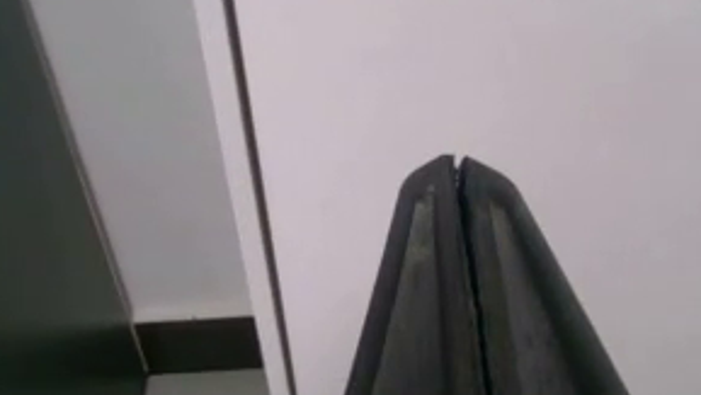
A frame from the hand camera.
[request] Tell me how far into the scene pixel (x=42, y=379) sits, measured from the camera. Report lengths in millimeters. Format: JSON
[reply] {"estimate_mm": 506}
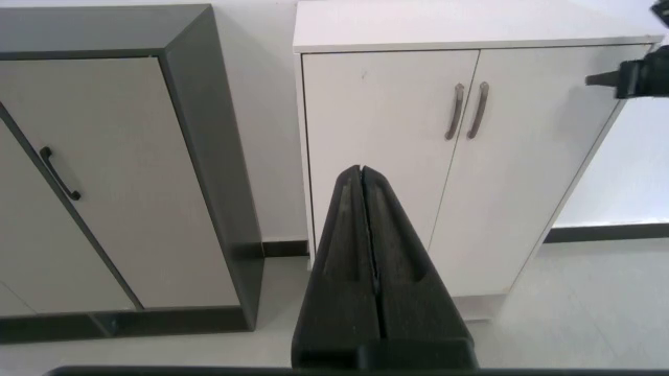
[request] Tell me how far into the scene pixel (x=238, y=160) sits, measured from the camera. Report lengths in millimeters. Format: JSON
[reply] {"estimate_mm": 769}
